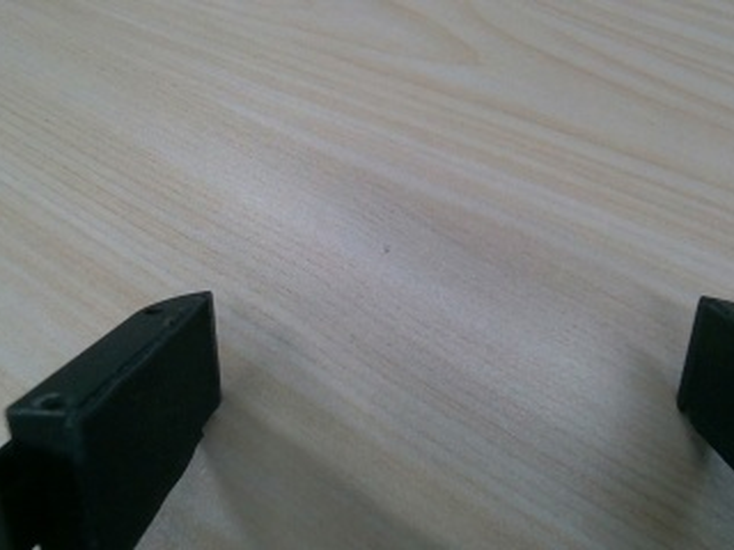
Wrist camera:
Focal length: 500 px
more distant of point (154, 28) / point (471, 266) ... Point (154, 28).
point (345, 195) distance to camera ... 12.2 cm.
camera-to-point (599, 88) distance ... 13.4 cm.
